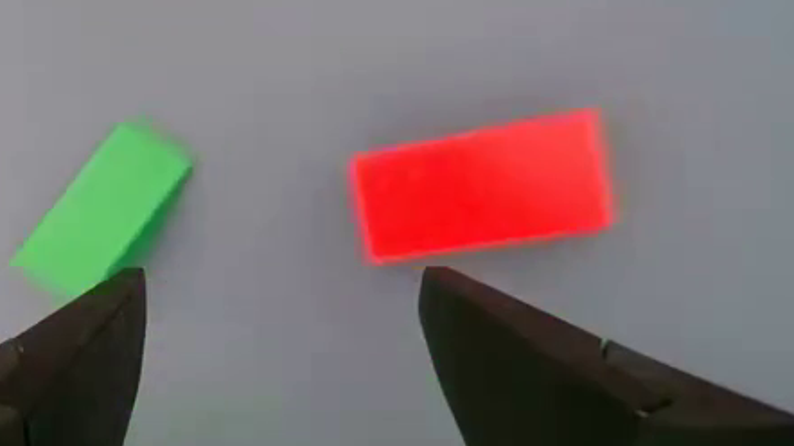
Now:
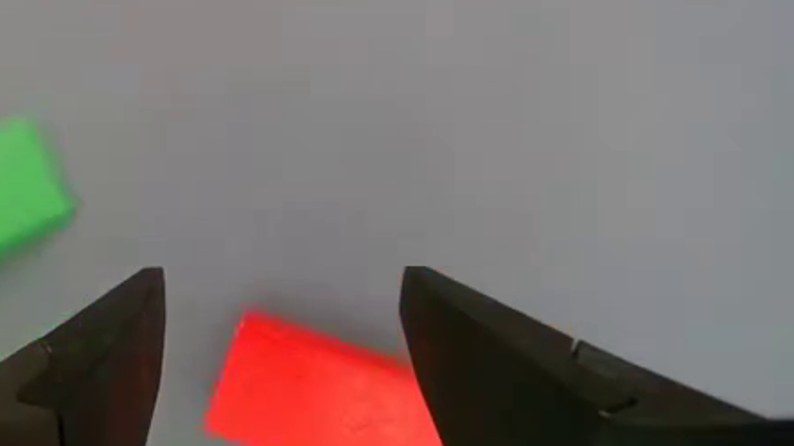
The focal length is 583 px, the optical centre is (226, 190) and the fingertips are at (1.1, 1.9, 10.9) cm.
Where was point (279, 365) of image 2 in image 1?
[413, 183]
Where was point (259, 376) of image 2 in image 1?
[398, 199]
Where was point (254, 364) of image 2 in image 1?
[388, 193]
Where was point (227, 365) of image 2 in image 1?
[362, 206]
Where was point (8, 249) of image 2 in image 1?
[160, 215]
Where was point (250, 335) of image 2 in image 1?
[372, 175]
